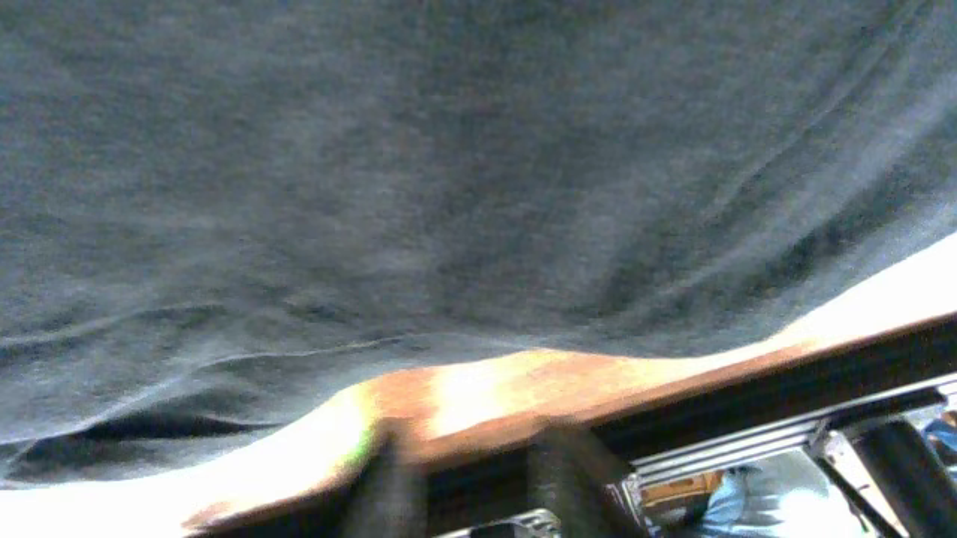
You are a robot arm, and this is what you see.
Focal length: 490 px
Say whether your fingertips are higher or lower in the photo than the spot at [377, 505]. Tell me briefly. The fingertips are higher in the photo.
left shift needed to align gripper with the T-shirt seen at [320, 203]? yes
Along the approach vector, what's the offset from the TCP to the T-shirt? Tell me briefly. 1.4 centimetres.
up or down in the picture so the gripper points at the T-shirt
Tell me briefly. Up in the wrist-cam view.
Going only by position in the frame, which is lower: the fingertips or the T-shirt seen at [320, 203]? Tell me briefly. The fingertips are lower in the frame.
